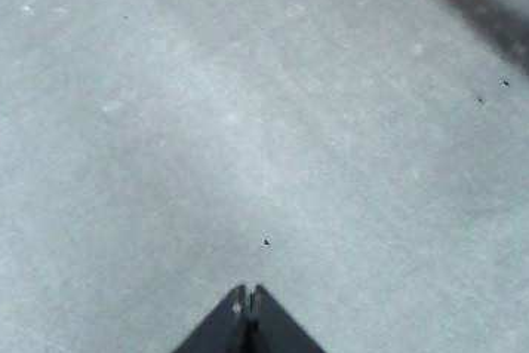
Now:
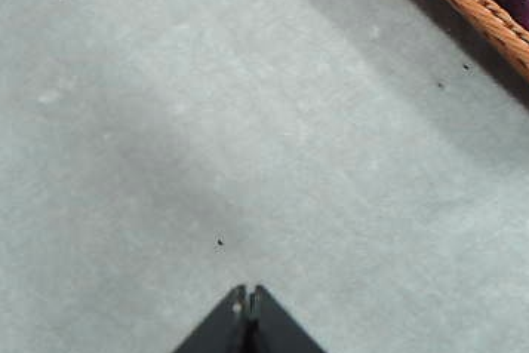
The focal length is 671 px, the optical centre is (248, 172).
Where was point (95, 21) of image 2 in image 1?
[155, 39]
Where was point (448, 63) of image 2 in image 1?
[488, 79]
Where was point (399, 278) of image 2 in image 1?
[438, 280]
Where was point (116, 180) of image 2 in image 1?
[171, 183]
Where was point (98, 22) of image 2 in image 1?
[158, 40]
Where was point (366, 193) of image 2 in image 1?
[407, 200]
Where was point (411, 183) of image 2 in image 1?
[451, 191]
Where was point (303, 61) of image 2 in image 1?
[348, 76]
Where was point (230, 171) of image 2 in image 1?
[277, 176]
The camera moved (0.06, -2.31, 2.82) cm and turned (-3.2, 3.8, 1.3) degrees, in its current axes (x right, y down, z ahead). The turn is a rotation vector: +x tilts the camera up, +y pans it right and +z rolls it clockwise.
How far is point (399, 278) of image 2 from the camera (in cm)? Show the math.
Match in image 1: (438, 280)
Lens distortion: small
Corrected for the turn = (438, 280) rotated by (3.2, -3.8, -1.3) degrees = (391, 237)
Parallax in y = 237 - 278 = -41 px
Pixels from centre = 237 - 172 = 65 px
Depth = (focal length · move down - pixels from centre · move ahead) / parallax = (671 · (-2.31) - 65 · 2.82) / (-41) = (-1550.01 - 183.3) / (-41) = -1733.31 / (-41) = 42.3 cm
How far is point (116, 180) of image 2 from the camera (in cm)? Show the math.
Match in image 1: (171, 183)
Lens distortion: small
Corrected for the turn = (171, 183) rotated by (3.2, -3.8, -1.3) degrees = (125, 148)
Parallax in y = 148 - 180 = -32 px
Pixels from centre = 148 - 172 = -24 px
Depth = (focal length · move down - pixels from centre · move ahead) / parallax = (671 · (-2.31) - (-24) · 2.82) / (-32) = (-1550.01 - (-67.68)) / (-32) = -1482.33 / (-32) = 46.3 cm
